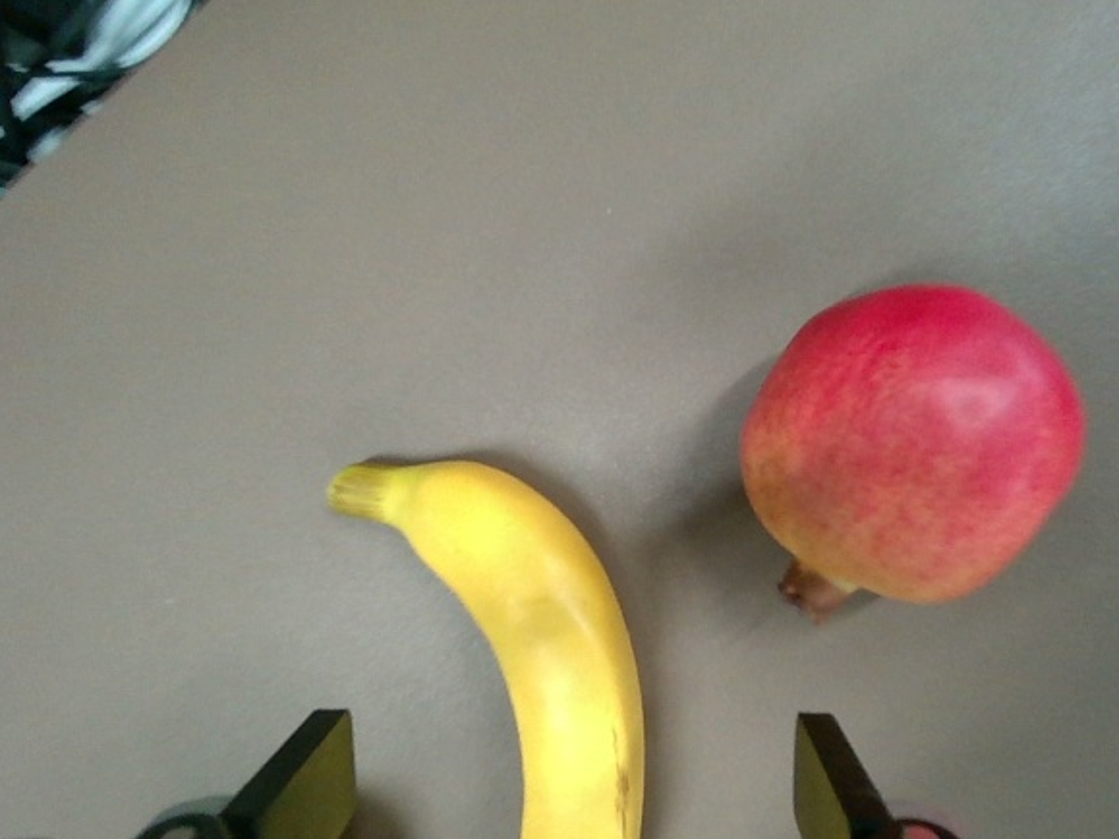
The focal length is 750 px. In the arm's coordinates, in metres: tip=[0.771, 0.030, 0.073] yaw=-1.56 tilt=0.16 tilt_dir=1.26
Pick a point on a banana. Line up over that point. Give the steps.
Banana: pixel (547, 675)
Where the gripper would land: (604, 694)
Error right in the picture ≈ -0.016 m
Error up in the picture ≈ 0.005 m
Picture right, in the arm's axes = (cos(yaw), sin(yaw)) = (cos(-1.56), sin(-1.56)) = (0.011, -1.000)
Picture up, in the arm's axes = (-sin(yaw), cos(yaw)) = (1.000, 0.011)
Move = error right × picture right + error up × picture up = -0.016 × (0.011, -1.000) + 0.005 × (1.000, 0.011) = (0.005, 0.016) m
New position = tip + move = (0.771, 0.030) + (0.005, 0.016) = (0.776, 0.046) m
Length of the move = √(0.005² + 0.016²) = 0.017 m
Already lined up (within 0.02 m)? 0.017 < 0.02, so yes
